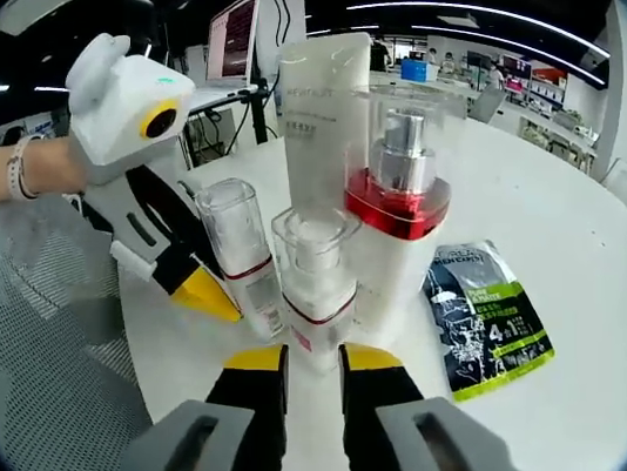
**Question:** Determine whether the green sachet at 485,320 or the similar bottle at 316,284 is closer to the camera.
A. the green sachet B. the similar bottle
**Answer:** B.

**Question:** How far away from the viewer does the red-collared pump bottle at 398,194 sit?
A. 40 mm B. 82 mm C. 167 mm
**Answer:** B.

**Question:** Camera distance of the point at 457,404?
A. 76 mm B. 119 mm C. 186 mm
**Answer:** B.

**Question:** Please tell me the depth of the point at 446,74 as seen from the camera.
A. 1781 mm B. 3766 mm C. 2590 mm
**Answer:** B.

**Question:** How far away from the viewer does the point at 445,275 sit?
A. 122 mm B. 355 mm C. 208 mm
**Answer:** C.

**Question:** Estimate depth: the point at 497,302.
A. 316 mm B. 175 mm
**Answer:** B.

**Question:** What is the Euclidean distance between the similar bottle at 316,284 and the red-collared pump bottle at 398,194?
A. 23 mm B. 171 mm C. 45 mm D. 88 mm
**Answer:** C.

**Question:** Which is further off, the point at 459,76 or the point at 510,248?
A. the point at 510,248 B. the point at 459,76
**Answer:** B.

